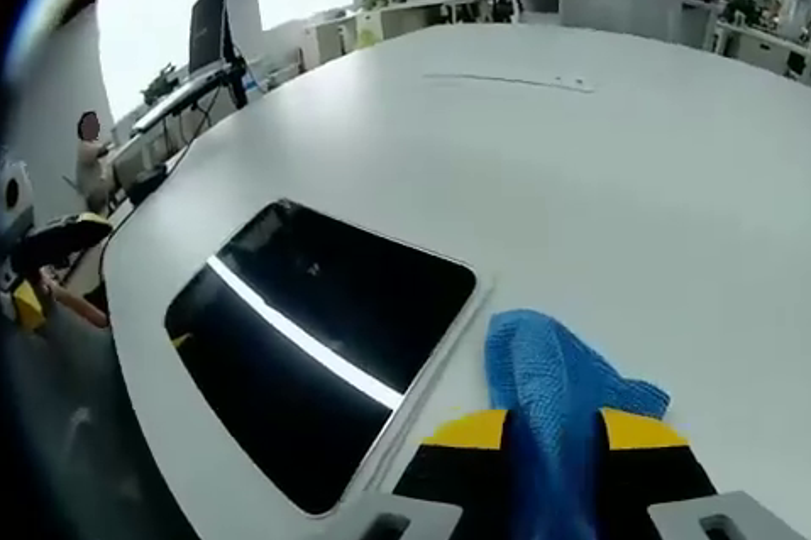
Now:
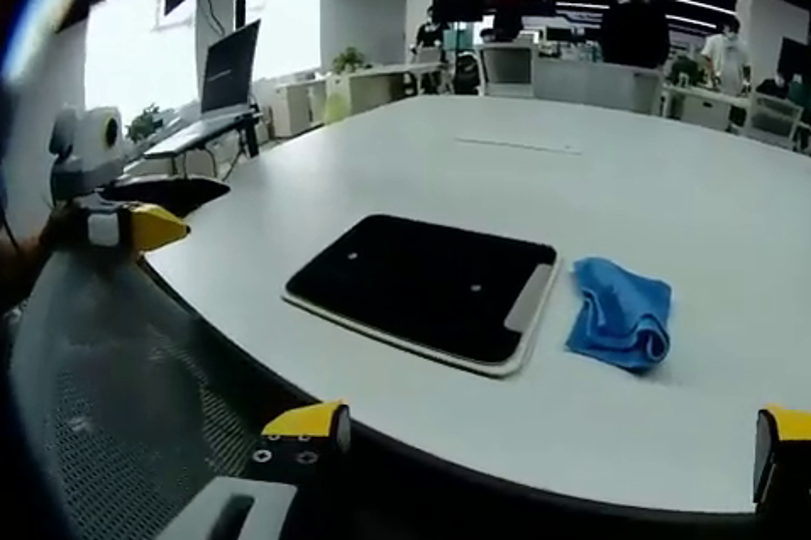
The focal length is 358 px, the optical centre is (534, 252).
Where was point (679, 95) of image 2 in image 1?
[734, 34]
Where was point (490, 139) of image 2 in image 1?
[481, 73]
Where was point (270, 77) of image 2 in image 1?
[300, 18]
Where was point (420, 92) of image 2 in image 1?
[455, 23]
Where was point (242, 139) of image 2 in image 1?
[231, 93]
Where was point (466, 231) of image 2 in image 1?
[365, 229]
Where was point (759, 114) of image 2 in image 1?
out of view
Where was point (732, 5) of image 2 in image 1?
out of view
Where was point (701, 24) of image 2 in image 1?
out of view
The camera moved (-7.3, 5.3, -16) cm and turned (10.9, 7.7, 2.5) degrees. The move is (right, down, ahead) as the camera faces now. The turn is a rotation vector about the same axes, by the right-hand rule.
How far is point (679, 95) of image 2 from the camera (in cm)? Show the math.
Same point in image 1: (734, 34)
Lens distortion: too large to triangulate
Depth ≈ 252.9 cm
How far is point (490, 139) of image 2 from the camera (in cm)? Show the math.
Same point in image 1: (481, 73)
Lens distortion: too large to triangulate
Depth ≈ 69.6 cm
